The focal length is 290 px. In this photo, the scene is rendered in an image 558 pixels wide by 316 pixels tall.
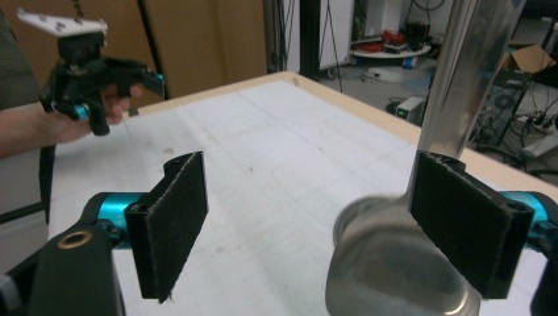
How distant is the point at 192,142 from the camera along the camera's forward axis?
50.2cm

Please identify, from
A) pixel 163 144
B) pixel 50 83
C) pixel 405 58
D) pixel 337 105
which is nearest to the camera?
pixel 50 83

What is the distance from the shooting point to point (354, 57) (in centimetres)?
289.1

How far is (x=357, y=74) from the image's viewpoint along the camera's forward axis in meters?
2.686

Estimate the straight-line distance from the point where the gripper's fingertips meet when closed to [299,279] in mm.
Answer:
197

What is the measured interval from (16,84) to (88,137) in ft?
8.639

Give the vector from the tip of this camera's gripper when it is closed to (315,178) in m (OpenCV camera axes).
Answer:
(0.042, 0.023, 0.290)

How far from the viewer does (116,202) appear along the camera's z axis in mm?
75

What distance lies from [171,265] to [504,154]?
183.8 centimetres

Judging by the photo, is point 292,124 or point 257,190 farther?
point 292,124

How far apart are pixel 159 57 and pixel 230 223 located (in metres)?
1.822

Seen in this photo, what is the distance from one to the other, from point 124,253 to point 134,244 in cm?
29.2

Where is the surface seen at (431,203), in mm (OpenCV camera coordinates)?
(49, 15, 91)

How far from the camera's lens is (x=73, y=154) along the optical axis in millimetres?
492

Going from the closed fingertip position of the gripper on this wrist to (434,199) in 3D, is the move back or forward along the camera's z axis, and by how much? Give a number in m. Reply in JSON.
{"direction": "back", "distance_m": 0.024}

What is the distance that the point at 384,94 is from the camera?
7.473 feet

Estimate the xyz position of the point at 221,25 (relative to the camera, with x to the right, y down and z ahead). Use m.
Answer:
(-0.382, -0.885, 1.911)

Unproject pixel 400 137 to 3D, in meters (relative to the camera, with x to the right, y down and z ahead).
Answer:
(0.215, -0.035, 0.505)

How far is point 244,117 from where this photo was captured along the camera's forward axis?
574 millimetres

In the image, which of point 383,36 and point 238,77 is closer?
point 238,77

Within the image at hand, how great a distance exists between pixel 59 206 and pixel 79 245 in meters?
0.416

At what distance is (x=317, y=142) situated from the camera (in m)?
0.480

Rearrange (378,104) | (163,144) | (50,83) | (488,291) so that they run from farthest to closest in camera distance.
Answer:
(378,104), (163,144), (50,83), (488,291)

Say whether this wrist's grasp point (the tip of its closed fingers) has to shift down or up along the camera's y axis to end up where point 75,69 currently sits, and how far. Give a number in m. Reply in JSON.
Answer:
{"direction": "up", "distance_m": 0.124}

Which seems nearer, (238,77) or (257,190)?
(257,190)

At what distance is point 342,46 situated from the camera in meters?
2.785

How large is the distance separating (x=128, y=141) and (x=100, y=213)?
0.506 metres
